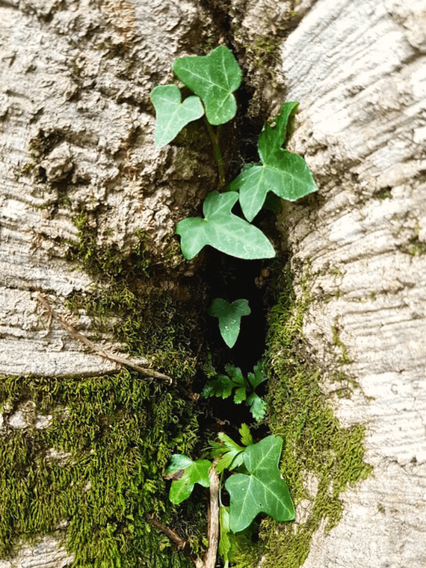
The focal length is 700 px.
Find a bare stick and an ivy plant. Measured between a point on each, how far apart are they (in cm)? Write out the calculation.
Bare stick: pixel (96, 348), depth ≈ 35.7 cm
Ivy plant: pixel (253, 177), depth ≈ 35.1 cm
Difference across the image ≈ 11.7 cm
Depth difference = 35.7 - 35.1 = 0.6 cm
Total distance = sqrt(difference across the image^2 + depth difference^2) = sqrt(11.7^2 + 0.6^2) = 11.7 cm
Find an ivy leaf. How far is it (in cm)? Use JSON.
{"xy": [274, 170], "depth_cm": 34.5}
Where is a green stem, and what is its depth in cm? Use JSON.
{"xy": [216, 152], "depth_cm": 36.0}
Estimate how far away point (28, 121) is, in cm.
33.0
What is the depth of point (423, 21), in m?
0.28
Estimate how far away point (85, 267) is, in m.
0.35
